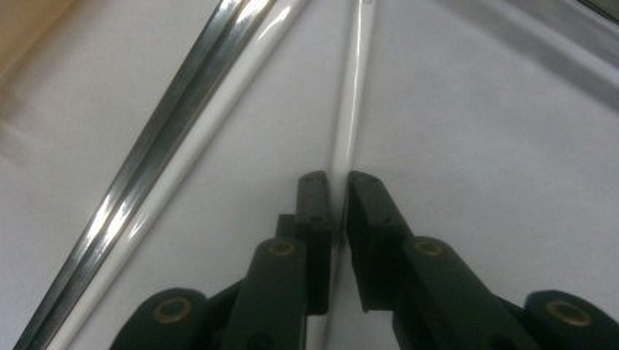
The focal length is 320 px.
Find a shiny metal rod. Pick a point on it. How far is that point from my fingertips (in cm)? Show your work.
Where the fingertips would meet: pixel (334, 193), depth: about 11.2 cm
Shiny metal rod: pixel (235, 19), depth: about 10.9 cm
Ahead = object depth - fingertip depth = 10.9 - 11.2 = -0.3 cm
Right of the fingertips: about -3.4 cm
Down from the fingertips: about -6.0 cm
Straight-line distance = sqrt(ahead^2 + right^2 + down^2) = sqrt((-0.3)^2 + (-3.4)^2 + (-6.0)^2) = 6.9 cm
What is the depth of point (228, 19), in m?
0.109
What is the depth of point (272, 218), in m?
0.111
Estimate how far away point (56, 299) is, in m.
0.114
